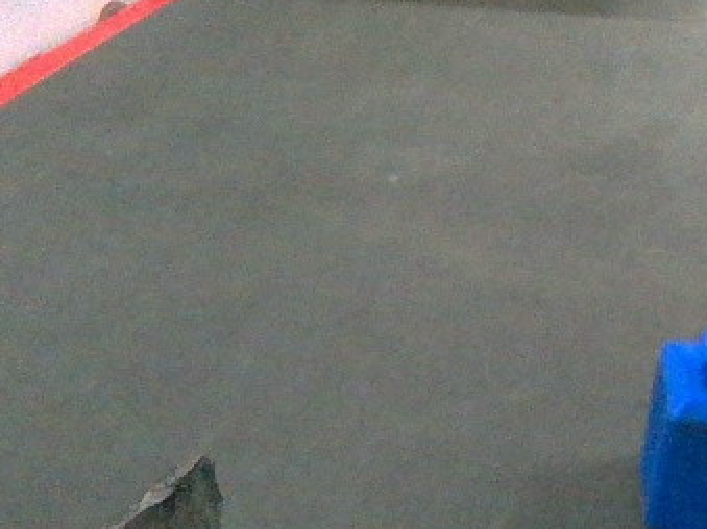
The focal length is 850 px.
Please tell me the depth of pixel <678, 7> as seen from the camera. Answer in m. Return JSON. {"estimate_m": 0.970}
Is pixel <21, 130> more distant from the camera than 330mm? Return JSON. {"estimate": true}
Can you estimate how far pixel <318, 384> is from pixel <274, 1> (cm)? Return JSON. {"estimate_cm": 69.1}
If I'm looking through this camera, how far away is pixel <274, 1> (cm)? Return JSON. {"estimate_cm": 102.6}
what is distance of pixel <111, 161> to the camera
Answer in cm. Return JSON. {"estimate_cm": 69.4}
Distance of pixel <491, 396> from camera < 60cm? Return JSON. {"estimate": true}
